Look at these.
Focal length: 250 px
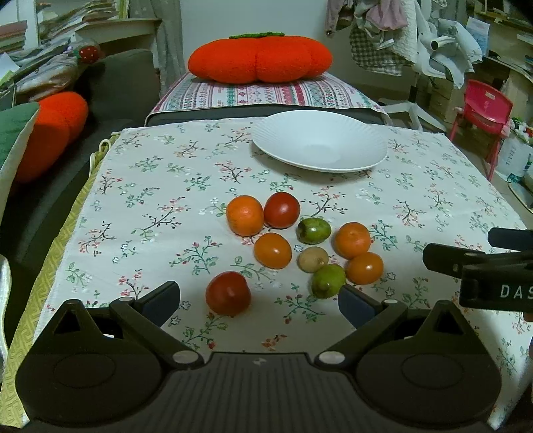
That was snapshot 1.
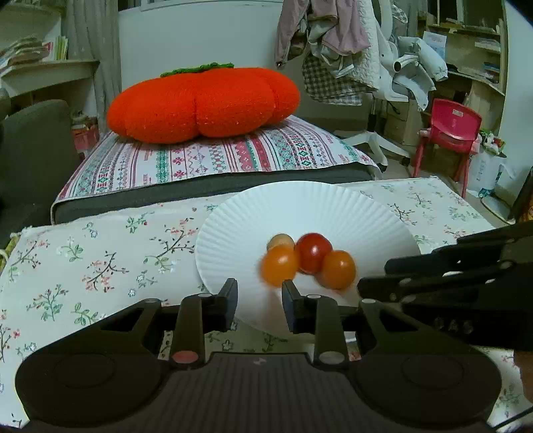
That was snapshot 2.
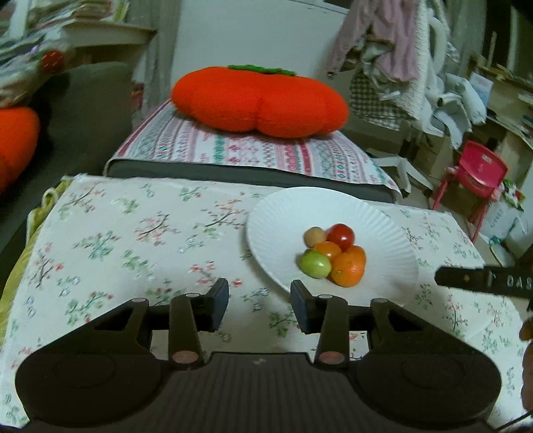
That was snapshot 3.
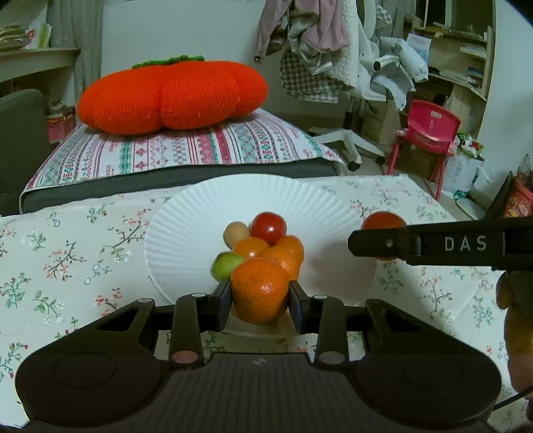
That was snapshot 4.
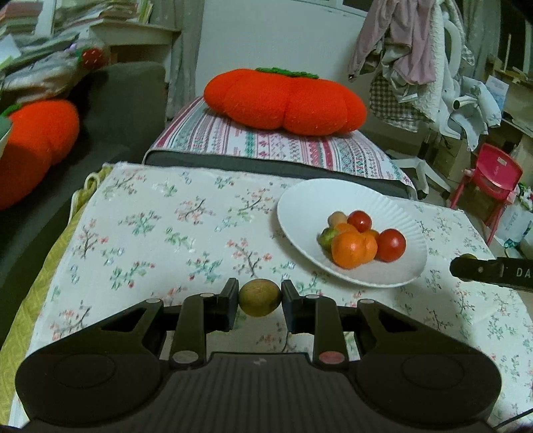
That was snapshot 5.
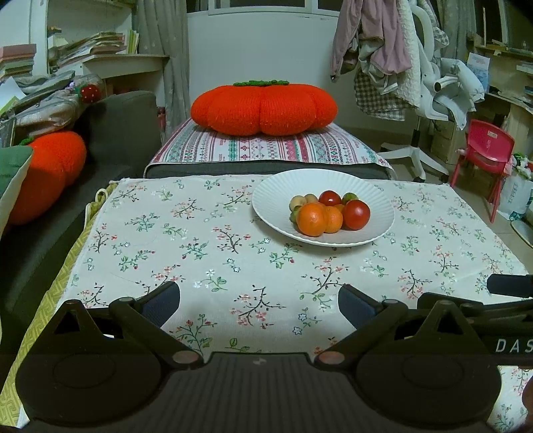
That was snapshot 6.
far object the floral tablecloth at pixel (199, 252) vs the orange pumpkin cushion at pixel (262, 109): The orange pumpkin cushion.
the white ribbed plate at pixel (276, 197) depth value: 388 mm.
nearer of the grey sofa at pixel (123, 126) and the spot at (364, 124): The grey sofa at pixel (123, 126).
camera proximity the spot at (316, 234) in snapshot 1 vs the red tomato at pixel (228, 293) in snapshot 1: The red tomato at pixel (228, 293) in snapshot 1.
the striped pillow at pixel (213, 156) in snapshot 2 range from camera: 351 mm.
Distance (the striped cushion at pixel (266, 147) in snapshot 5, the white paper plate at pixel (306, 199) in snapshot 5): 147 mm.
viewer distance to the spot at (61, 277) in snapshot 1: 219 mm.
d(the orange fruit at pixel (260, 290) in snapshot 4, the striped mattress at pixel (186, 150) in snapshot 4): 274 mm.
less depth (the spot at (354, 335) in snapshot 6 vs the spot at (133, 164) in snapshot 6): The spot at (354, 335) in snapshot 6.
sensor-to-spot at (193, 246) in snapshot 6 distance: 329 mm.
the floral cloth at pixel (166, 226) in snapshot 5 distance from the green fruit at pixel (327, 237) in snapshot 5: 202 mm.
